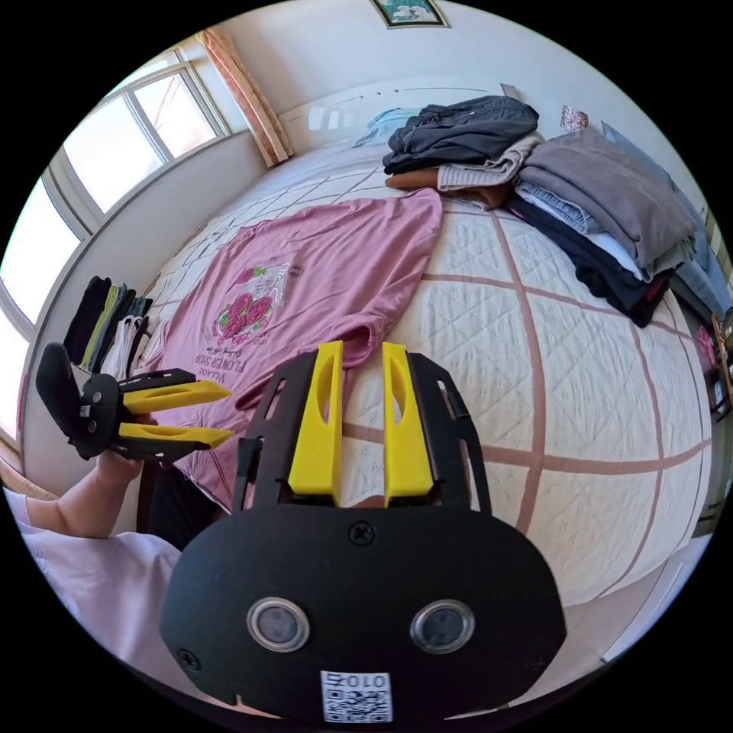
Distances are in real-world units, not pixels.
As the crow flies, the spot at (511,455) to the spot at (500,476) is 2 cm.
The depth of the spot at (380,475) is 17 cm.
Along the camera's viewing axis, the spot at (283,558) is 4 cm out.
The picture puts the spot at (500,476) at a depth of 15 cm.
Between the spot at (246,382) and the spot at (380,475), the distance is 20 cm.
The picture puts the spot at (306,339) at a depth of 25 cm.
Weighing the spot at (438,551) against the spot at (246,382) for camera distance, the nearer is the spot at (438,551).
